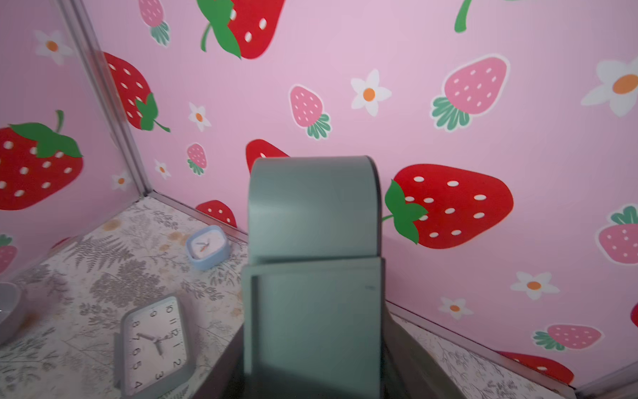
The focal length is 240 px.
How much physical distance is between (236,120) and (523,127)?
48.4 cm

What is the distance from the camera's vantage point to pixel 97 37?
0.529 meters

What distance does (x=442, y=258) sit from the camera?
1.541 ft

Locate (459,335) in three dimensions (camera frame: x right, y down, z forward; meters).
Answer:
(0.310, 0.279, 0.539)

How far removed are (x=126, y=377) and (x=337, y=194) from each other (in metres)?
0.539

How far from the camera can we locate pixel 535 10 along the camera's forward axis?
25.8cm

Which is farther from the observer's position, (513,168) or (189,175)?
(189,175)

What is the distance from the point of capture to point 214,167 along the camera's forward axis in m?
0.604

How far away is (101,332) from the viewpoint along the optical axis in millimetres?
457

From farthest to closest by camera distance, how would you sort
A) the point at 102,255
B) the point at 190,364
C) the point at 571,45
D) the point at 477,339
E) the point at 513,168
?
the point at 102,255 → the point at 477,339 → the point at 190,364 → the point at 513,168 → the point at 571,45

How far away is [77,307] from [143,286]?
0.115m

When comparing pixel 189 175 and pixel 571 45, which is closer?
pixel 571 45

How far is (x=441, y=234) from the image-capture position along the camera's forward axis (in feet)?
1.456

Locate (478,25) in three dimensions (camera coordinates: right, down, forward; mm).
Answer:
(189, -193, 281)

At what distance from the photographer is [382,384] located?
0.076 meters

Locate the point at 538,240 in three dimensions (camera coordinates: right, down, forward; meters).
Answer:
(0.344, 0.060, 0.381)

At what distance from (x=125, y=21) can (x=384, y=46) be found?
0.533m

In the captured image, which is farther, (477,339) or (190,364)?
(477,339)

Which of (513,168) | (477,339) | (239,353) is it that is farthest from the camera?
(477,339)

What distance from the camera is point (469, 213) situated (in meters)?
0.403

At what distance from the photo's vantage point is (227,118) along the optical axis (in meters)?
0.507

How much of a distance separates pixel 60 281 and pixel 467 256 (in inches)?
33.14

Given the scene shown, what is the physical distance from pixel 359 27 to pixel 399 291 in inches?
19.52
